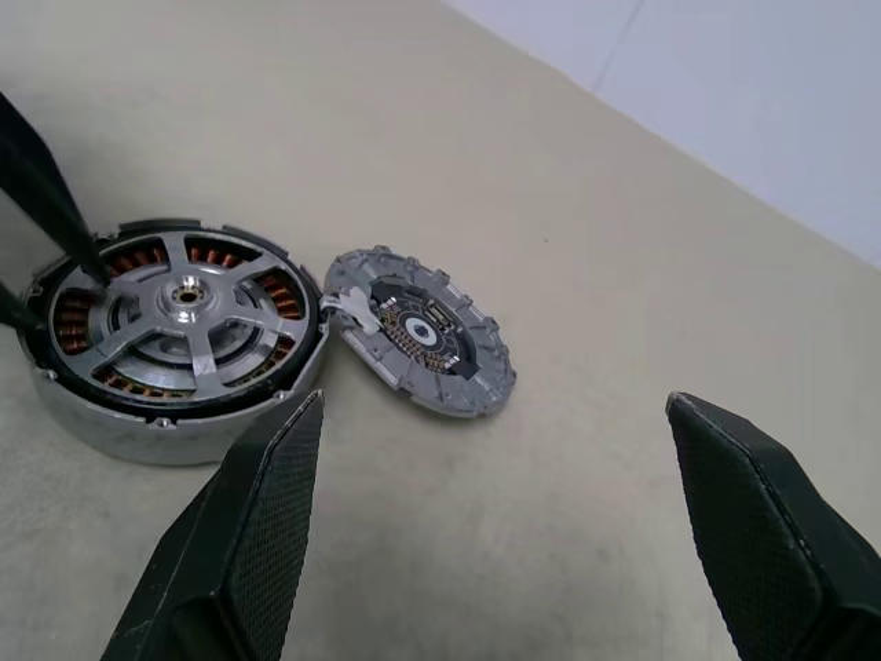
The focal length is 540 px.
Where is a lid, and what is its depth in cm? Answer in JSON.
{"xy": [420, 331], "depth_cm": 22.2}
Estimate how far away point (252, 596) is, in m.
0.066
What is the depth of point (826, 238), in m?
0.491
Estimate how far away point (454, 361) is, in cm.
21.8
